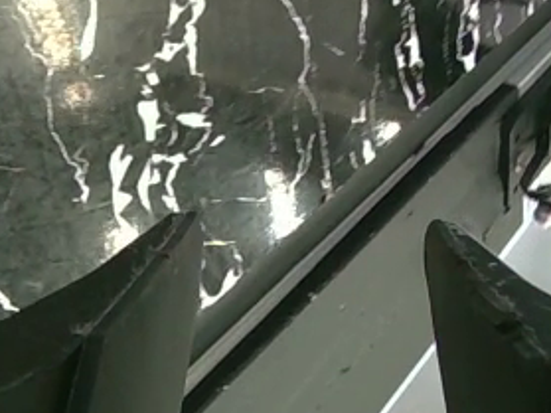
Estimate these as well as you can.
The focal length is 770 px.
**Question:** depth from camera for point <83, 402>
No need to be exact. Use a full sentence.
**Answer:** Point <83, 402> is at a depth of 8 centimetres.

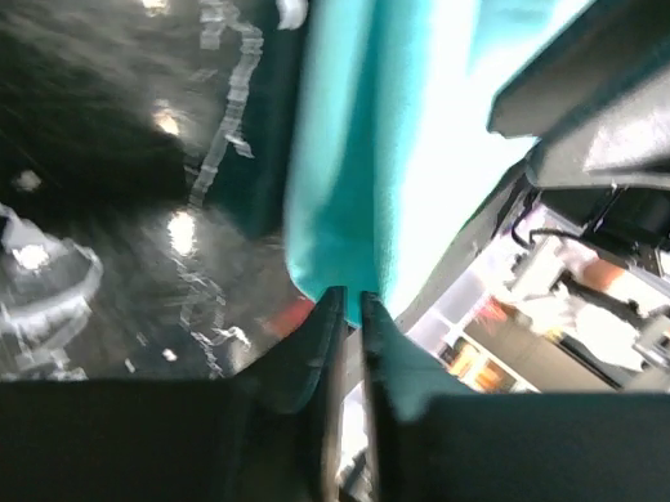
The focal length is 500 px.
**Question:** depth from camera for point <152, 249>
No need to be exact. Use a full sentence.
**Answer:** Point <152, 249> is at a depth of 12 centimetres.

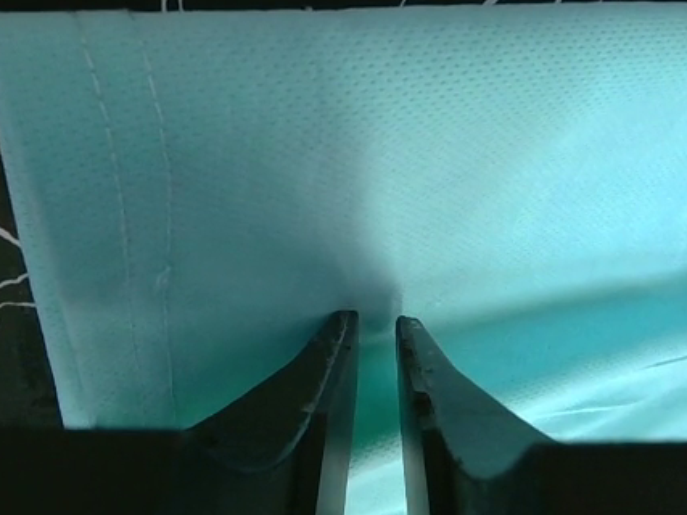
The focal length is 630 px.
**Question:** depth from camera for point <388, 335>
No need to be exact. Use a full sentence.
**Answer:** Point <388, 335> is at a depth of 16 centimetres.

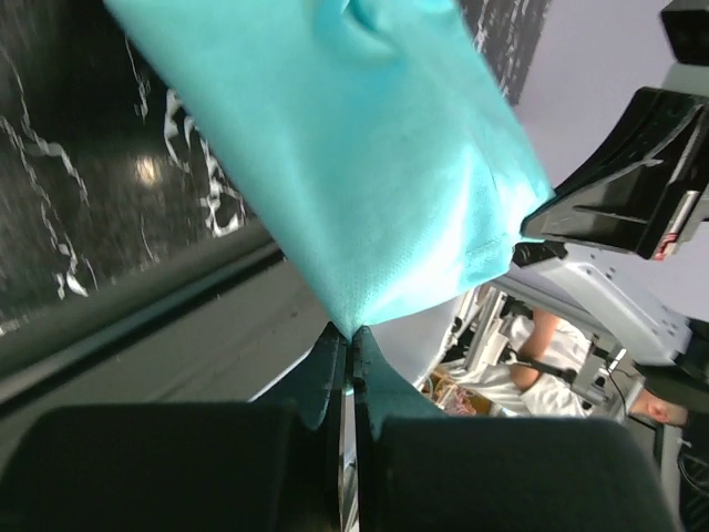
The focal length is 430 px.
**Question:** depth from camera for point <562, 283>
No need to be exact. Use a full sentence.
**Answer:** Point <562, 283> is at a depth of 50 centimetres.

